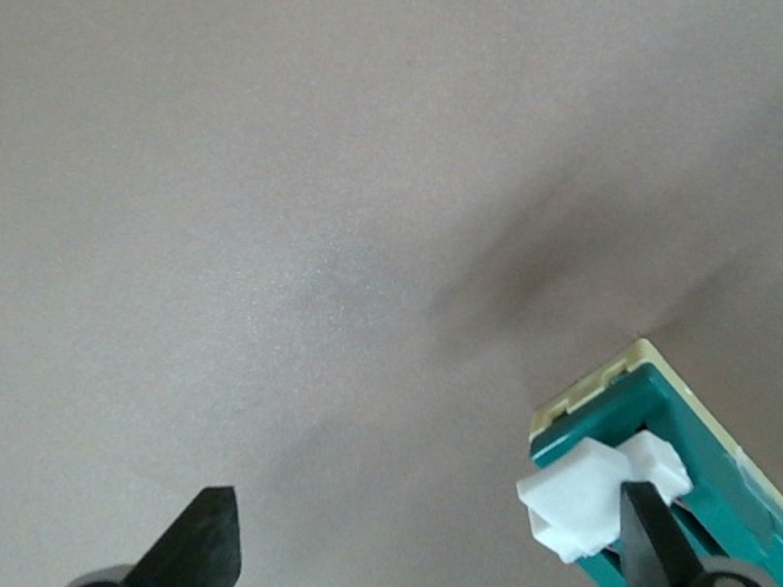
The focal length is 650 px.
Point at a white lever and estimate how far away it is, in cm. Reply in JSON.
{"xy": [577, 498], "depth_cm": 15.6}
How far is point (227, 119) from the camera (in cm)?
19.9
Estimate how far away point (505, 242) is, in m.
0.193
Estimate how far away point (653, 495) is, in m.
0.139
